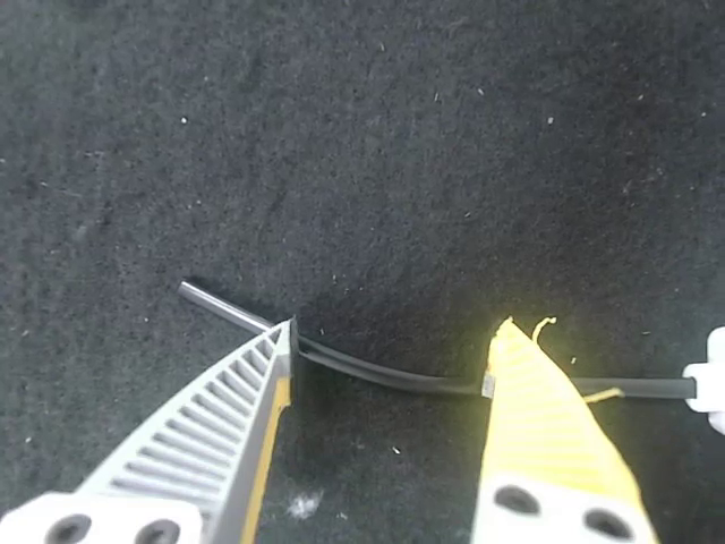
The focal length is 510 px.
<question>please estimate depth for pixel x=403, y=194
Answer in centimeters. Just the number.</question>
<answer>13.2</answer>
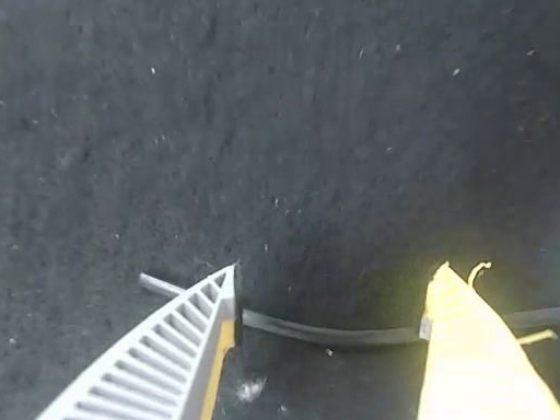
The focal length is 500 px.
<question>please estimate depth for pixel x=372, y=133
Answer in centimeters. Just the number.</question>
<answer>15.3</answer>
